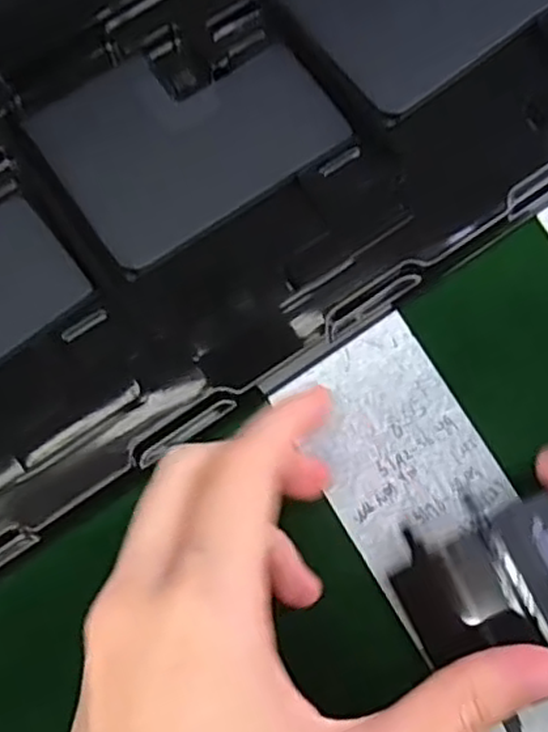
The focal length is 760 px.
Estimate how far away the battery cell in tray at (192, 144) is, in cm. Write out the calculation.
Edges: (75, 201), (299, 63)
Real size ~ 8.8 cm
Size in the image = sqrt((299 - 75)**2 + (201 - 63)**2) = 263 px
Depth = focal length * real size / size in the image = 760 * 8.8 / 263 = 25.4 cm
